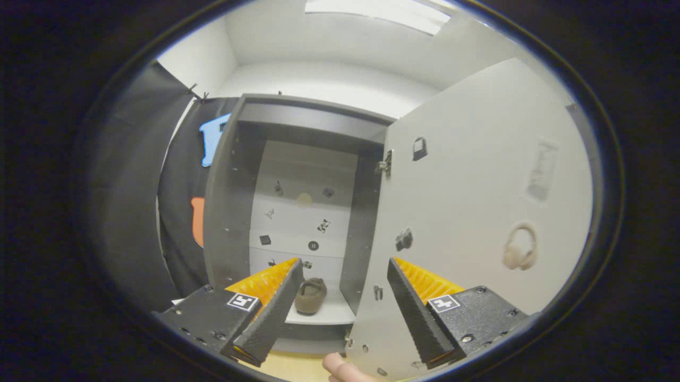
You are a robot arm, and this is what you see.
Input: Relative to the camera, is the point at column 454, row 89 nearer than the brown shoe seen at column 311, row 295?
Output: yes
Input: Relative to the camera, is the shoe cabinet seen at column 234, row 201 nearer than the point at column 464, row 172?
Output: no
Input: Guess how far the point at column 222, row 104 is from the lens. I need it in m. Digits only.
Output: 0.712
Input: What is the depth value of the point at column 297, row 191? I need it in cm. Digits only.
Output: 59.0
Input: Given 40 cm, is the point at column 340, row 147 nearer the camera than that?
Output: no
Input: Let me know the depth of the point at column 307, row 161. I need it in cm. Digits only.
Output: 60.9
